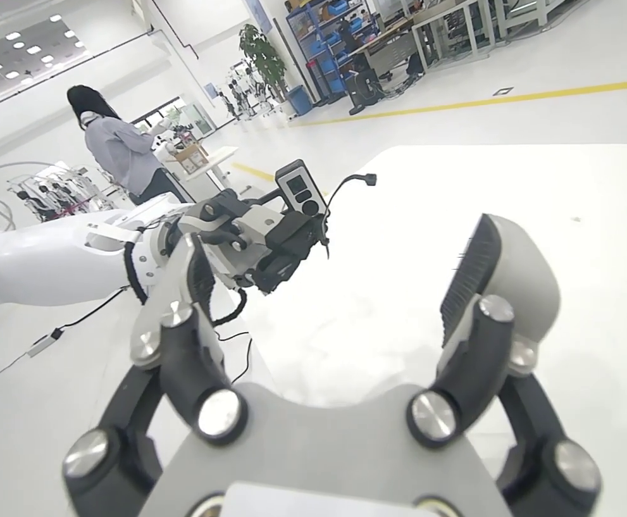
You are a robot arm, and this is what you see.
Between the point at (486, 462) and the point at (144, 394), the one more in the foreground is the point at (144, 394).
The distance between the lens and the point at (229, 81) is 215.6 in.
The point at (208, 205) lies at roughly 7.9 in from the camera.
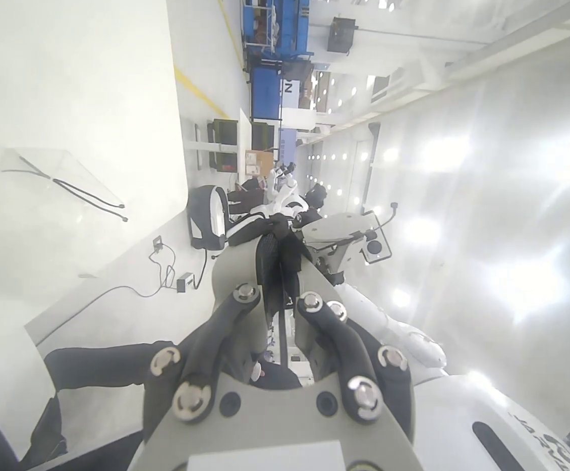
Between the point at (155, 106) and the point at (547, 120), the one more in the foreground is the point at (155, 106).
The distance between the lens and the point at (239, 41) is 171.6 in.
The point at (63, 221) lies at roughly 9.4 in from the camera.
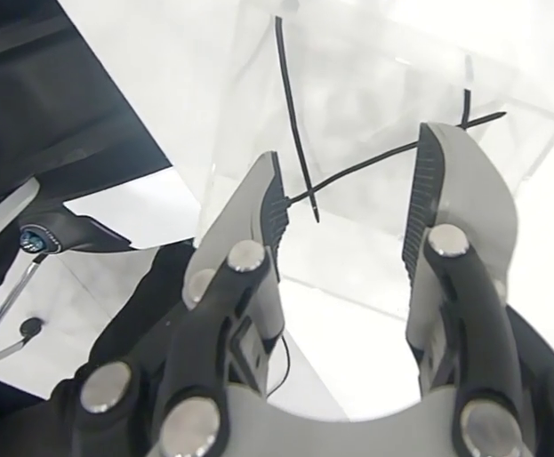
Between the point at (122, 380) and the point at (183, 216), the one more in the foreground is the point at (122, 380).
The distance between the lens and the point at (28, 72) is 21.0 in.
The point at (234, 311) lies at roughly 3.2 in from the camera.
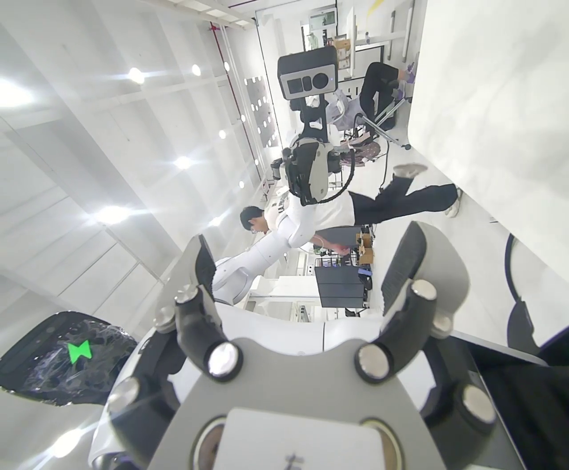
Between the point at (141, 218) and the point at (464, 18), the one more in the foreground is the point at (464, 18).
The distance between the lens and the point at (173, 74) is 162.3 in.
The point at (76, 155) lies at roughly 117.7 in from the camera.
